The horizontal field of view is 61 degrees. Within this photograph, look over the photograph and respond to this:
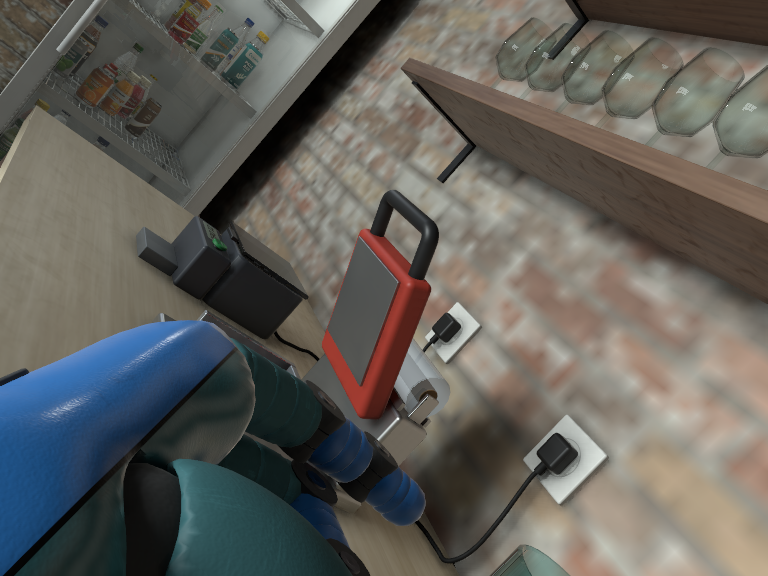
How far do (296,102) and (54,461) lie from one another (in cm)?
232.1

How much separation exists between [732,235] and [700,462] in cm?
24.8

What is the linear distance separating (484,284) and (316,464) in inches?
37.00

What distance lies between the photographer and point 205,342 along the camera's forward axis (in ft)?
0.399

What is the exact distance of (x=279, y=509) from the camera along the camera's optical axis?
0.288 ft

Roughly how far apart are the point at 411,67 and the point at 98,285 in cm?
73.0

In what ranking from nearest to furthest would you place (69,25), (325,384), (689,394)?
(689,394)
(325,384)
(69,25)

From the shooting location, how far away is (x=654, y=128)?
101.7cm

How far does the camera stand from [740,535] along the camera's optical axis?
0.640 m

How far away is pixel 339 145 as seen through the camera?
71.69 inches

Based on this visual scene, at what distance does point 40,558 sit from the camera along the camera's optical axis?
6.1 cm

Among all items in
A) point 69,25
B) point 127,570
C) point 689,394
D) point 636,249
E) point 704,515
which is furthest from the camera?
point 69,25

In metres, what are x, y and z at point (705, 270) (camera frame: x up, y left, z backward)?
(0.022, -0.406, -0.823)

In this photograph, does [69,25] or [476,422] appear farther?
[69,25]

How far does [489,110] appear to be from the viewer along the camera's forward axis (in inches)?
38.54

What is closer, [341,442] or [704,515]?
[341,442]

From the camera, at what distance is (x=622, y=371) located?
82.7cm

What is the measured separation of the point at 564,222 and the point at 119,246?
2.198 ft

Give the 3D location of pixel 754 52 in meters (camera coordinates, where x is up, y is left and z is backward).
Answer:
(0.347, -0.546, -0.960)

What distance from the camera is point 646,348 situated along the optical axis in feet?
2.694

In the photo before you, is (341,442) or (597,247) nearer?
(341,442)

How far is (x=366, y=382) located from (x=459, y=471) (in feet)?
0.973

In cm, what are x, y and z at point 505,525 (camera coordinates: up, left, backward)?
(-30.0, -15.4, -82.4)
